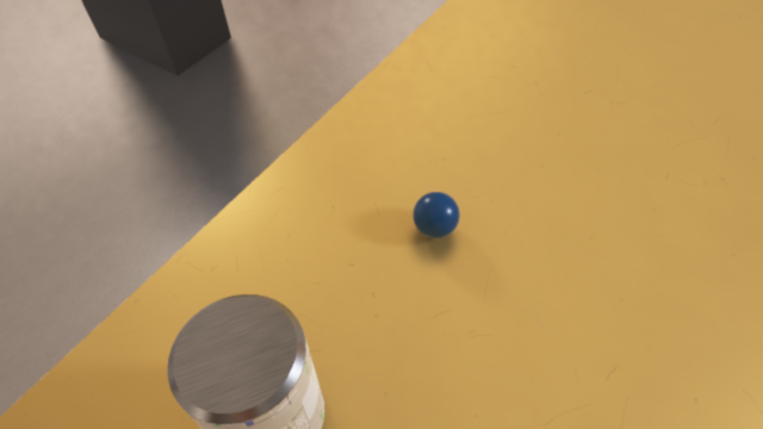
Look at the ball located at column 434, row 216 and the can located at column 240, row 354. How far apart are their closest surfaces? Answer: 15 centimetres
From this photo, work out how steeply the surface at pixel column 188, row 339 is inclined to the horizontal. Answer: 1 degree
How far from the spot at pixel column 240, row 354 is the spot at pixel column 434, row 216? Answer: 20 centimetres
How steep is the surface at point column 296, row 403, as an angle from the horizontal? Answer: 90 degrees
